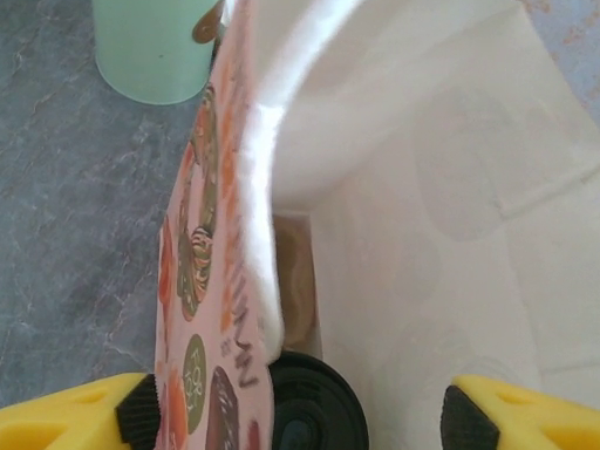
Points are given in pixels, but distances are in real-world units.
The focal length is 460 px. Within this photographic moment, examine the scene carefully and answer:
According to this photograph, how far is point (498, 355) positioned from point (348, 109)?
0.503 ft

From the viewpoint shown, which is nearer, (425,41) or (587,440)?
(587,440)

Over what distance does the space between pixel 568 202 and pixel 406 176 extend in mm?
98

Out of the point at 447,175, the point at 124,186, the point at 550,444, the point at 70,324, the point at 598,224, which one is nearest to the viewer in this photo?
the point at 550,444

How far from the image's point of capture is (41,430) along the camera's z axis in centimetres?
7.2

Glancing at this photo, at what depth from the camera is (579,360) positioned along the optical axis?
18.1 centimetres

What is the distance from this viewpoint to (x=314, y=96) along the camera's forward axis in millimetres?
259

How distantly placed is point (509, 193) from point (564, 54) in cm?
45.9

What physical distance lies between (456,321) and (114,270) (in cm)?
25.3

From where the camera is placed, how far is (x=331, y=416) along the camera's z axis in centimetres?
23.1

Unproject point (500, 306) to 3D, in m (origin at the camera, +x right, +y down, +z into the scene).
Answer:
(0.094, 0.038, 0.215)

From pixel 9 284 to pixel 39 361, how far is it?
61 millimetres

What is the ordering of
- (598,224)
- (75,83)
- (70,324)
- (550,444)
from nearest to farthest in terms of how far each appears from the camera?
(550,444)
(598,224)
(70,324)
(75,83)

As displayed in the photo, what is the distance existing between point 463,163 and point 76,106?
1.093ft

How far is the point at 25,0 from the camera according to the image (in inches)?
16.94

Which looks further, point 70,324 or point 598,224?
point 70,324

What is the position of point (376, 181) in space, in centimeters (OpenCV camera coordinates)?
(5.0, -2.8, 29.9)

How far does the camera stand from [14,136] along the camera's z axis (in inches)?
14.65

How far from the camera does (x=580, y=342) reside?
18.2 cm

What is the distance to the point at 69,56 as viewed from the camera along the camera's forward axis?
1.378ft

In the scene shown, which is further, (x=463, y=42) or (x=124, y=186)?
(x=124, y=186)

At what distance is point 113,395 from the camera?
0.079m

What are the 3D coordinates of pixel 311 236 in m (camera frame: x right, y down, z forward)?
(0.009, 0.009, 0.370)
